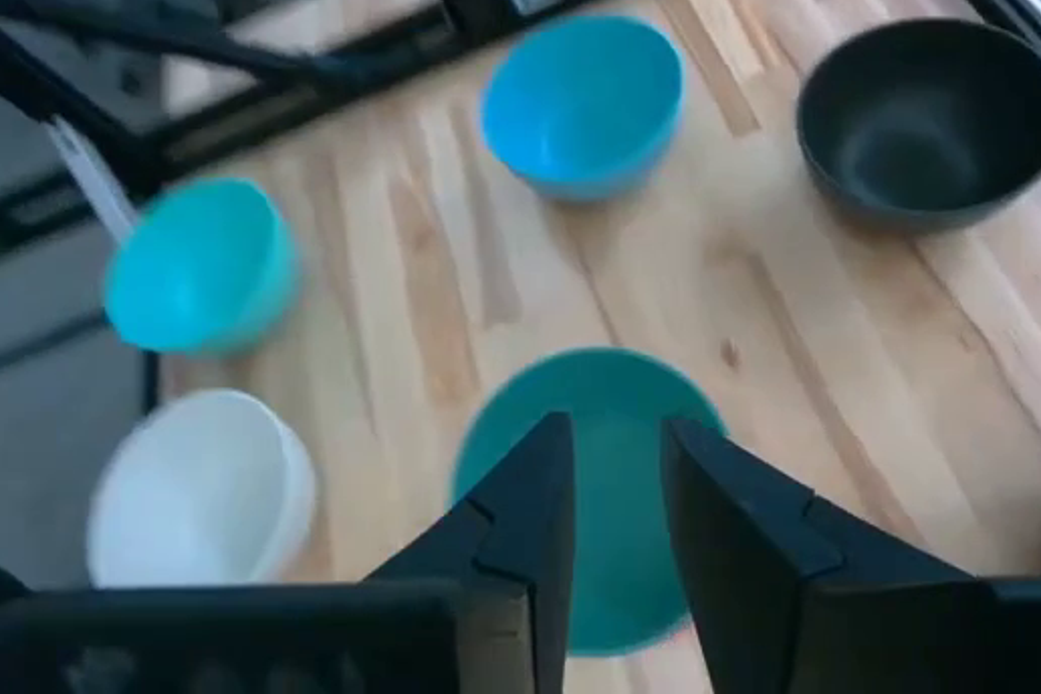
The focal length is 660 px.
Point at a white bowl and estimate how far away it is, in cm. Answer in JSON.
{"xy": [206, 485], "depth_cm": 48.2}
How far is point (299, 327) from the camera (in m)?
0.541
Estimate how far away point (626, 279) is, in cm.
48.5
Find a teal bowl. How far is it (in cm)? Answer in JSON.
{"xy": [202, 273], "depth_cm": 55.2}
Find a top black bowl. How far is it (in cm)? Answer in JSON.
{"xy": [933, 111], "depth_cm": 43.8}
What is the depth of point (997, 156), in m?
0.413
